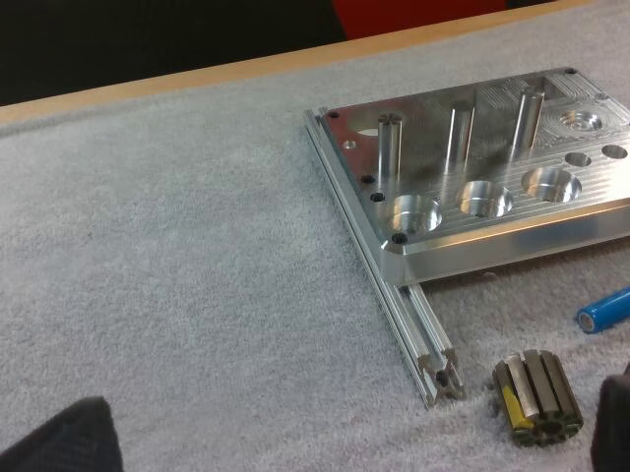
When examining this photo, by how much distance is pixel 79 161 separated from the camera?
1.800 ft

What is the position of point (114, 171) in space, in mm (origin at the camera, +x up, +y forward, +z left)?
(67, 534, 188)

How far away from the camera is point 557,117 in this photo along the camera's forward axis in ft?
1.541

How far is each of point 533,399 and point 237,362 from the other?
0.577ft

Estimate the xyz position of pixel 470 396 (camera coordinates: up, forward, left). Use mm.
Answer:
(-88, 355, -84)

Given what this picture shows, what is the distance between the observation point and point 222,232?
0.469 metres

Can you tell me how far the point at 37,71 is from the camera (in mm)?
867

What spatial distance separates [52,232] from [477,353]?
0.336 meters

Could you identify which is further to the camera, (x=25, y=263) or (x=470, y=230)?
(x=25, y=263)

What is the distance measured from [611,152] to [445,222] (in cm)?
14.6

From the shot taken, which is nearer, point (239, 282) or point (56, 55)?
point (239, 282)

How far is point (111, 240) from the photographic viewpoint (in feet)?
1.531

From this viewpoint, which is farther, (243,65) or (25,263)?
(243,65)

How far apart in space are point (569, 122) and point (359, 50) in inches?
11.77

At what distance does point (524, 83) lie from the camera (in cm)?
50.9

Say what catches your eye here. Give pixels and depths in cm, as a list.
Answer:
- blue cylinder (605,310): 38.3 cm

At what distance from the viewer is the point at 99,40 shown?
0.882 metres

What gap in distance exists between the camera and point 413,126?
1.540 feet
